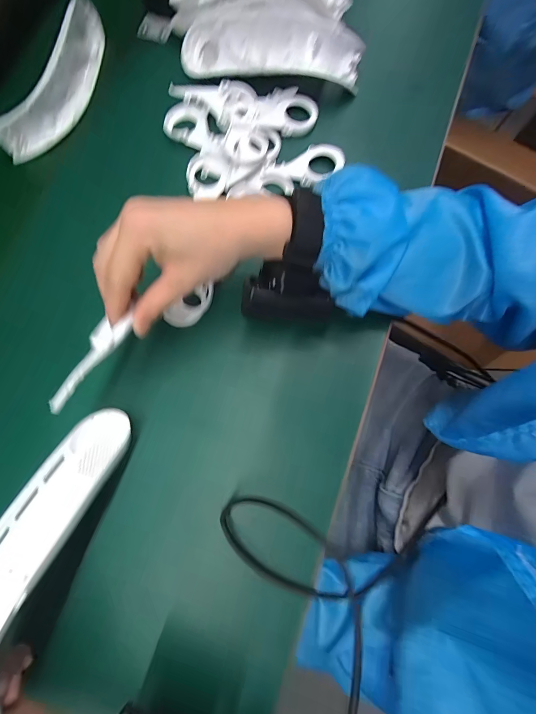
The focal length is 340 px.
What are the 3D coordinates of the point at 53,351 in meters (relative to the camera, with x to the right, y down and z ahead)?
(-0.291, -0.009, 0.444)

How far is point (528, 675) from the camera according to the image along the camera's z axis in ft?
0.59

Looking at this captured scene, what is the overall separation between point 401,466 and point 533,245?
0.873ft

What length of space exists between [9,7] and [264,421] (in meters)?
0.70

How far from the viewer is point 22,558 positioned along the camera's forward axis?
235mm

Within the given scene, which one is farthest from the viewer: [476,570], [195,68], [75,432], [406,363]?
[406,363]

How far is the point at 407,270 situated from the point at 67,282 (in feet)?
1.34

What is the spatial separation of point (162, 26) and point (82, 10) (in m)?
0.09

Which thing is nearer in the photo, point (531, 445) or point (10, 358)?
point (531, 445)

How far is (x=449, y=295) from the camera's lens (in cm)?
28.1

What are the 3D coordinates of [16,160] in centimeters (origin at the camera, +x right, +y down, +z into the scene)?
(-29.1, -22.8, 36.7)

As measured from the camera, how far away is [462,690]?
21.5cm

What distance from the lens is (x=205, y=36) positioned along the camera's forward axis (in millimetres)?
356

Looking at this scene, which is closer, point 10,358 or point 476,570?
point 476,570

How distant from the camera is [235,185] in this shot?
0.33 meters

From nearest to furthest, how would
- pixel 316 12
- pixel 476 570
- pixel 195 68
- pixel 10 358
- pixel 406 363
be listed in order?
1. pixel 476 570
2. pixel 316 12
3. pixel 195 68
4. pixel 10 358
5. pixel 406 363

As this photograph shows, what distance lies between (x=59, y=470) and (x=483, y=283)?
14.47 inches

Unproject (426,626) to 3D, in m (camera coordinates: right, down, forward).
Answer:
(0.103, 0.177, 0.240)

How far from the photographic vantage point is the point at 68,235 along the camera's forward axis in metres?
0.41

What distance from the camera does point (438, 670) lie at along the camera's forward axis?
230 millimetres

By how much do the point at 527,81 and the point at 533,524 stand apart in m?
0.99

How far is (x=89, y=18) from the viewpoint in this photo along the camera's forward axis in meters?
0.37

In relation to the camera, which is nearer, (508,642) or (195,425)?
(508,642)
